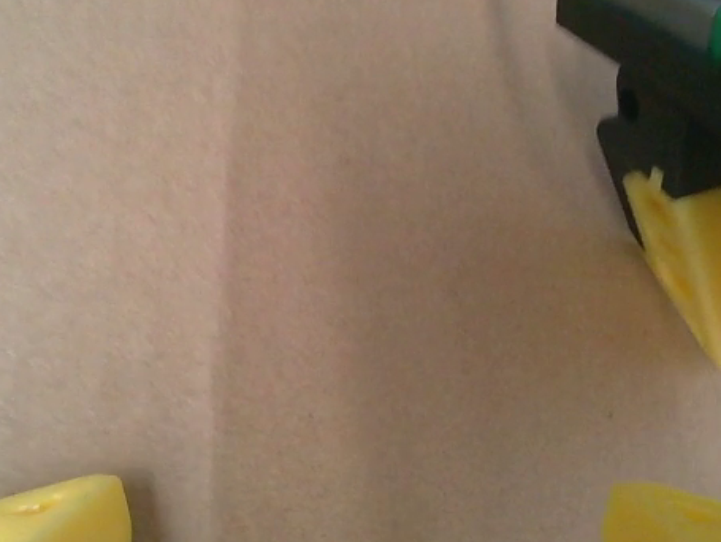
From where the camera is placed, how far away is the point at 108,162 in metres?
0.11

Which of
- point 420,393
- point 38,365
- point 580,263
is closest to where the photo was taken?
point 38,365

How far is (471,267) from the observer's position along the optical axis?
0.439 ft

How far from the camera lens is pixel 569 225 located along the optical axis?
0.15 m

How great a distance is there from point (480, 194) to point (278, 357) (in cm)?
5.9

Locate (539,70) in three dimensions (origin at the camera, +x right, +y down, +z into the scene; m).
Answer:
(0.045, -0.050, 0.156)

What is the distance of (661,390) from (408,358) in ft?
0.21

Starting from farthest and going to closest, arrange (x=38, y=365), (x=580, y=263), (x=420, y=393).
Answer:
(x=580, y=263), (x=420, y=393), (x=38, y=365)

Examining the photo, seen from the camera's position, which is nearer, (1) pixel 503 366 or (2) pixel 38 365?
(2) pixel 38 365

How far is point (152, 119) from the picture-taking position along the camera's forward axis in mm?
115

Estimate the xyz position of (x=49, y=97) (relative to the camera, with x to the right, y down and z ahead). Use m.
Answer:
(-0.055, -0.031, 0.110)

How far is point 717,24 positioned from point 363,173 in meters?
0.07

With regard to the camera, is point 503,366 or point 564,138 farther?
point 564,138

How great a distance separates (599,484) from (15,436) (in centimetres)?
11.3

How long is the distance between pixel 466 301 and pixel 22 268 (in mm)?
83

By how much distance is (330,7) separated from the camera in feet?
0.45

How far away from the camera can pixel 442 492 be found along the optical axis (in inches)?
4.69

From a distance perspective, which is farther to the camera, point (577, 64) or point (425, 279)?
point (577, 64)

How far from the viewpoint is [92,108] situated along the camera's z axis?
112 mm

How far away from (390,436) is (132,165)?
6.9 cm

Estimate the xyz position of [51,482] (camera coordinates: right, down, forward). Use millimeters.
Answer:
(-47, 32, 95)

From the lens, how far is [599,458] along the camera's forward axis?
5.28 inches

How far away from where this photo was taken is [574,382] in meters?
0.14
